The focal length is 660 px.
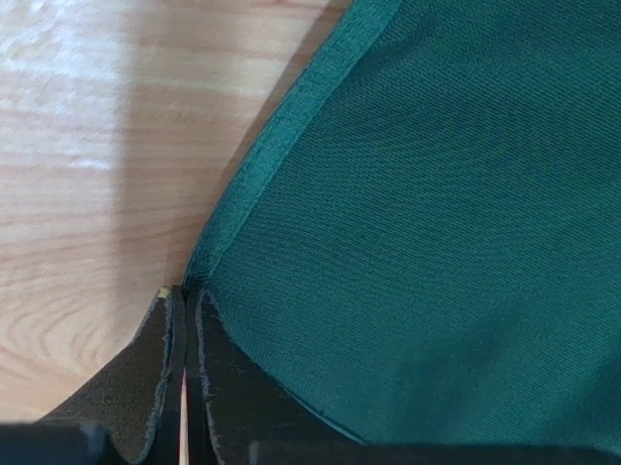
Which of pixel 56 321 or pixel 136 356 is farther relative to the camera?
pixel 56 321

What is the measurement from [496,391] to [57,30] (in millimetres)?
132

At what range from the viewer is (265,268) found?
0.15 meters

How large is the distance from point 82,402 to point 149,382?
0.033ft

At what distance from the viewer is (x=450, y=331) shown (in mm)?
161

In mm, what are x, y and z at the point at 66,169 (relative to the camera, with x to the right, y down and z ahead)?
(-51, -13, 131)

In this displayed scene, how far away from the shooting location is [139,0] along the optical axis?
0.385ft

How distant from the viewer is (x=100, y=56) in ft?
0.40

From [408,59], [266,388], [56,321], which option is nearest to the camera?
[266,388]

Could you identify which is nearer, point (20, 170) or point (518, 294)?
point (20, 170)

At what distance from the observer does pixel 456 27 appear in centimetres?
12.7

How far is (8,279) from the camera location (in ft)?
0.47

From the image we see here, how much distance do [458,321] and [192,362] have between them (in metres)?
0.08

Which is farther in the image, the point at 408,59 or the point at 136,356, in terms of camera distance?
the point at 408,59

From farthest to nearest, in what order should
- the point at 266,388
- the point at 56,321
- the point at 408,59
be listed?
the point at 56,321, the point at 408,59, the point at 266,388

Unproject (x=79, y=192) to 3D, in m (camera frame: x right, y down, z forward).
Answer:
(-0.050, -0.009, 0.134)

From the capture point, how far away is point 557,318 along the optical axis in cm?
16.2

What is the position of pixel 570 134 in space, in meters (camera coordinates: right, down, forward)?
(0.050, -0.019, 0.139)

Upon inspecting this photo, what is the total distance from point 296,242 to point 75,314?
0.06 meters

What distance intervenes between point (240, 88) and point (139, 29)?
0.074ft

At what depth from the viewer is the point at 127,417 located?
7.5 cm

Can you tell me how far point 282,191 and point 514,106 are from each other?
0.156 ft

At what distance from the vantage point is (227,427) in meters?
0.07
